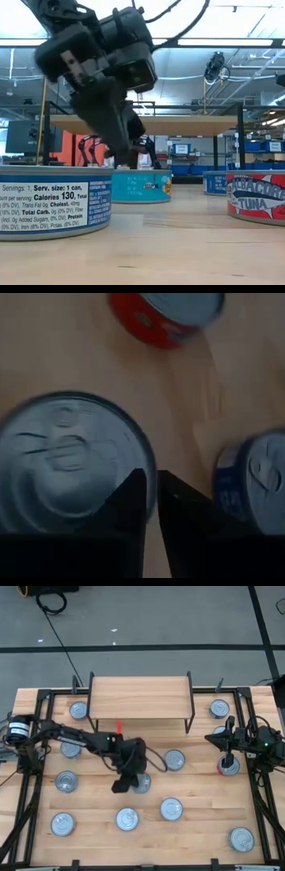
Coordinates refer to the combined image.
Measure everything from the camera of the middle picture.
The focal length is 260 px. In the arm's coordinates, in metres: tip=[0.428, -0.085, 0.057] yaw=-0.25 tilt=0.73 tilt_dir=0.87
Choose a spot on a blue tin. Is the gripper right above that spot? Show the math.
Blue tin: at (276, 479)
Where the gripper would land: (116, 492)
Offset right in the picture: about 0.117 m
Offset up in the picture: about 0.011 m
Picture right, in the arm's axes = (cos(yaw), sin(yaw)) = (cos(-0.25), sin(-0.25)) = (0.969, -0.247)
Picture up, in the arm's axes = (-sin(yaw), cos(yaw)) = (0.247, 0.969)
Move = offset right * picture right + offset up * picture up = 0.117 * (0.969, -0.247) + 0.011 * (0.247, 0.969) = (0.116, -0.018) m
New position = tip + move = (0.428, -0.085) + (0.116, -0.018) = (0.544, -0.103) m
Distance to move = sqrt(0.116^2 + (-0.018)^2) = 0.117 m
Lined up (within 0.02 m)? 0.117 >= 0.02, so no
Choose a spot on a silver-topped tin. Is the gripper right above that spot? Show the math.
Silver-topped tin: at (66, 458)
Where the gripper would land: (116, 492)
Offset right in the picture: about -0.034 m
Offset up in the picture: about 0.013 m
Picture right, in the arm's axes = (cos(yaw), sin(yaw)) = (cos(-0.25), sin(-0.25)) = (0.969, -0.247)
Picture up, in the arm's axes = (-sin(yaw), cos(yaw)) = (0.247, 0.969)
Move = offset right * picture right + offset up * picture up = -0.034 * (0.969, -0.247) + 0.013 * (0.247, 0.969) = (-0.030, 0.021) m
New position = tip + move = (0.428, -0.085) + (-0.030, 0.021) = (0.398, -0.064) m
Distance to move = sqrt((-0.030)^2 + 0.021^2) = 0.037 m
Lined up (within 0.02 m)? 0.037 >= 0.02, so no
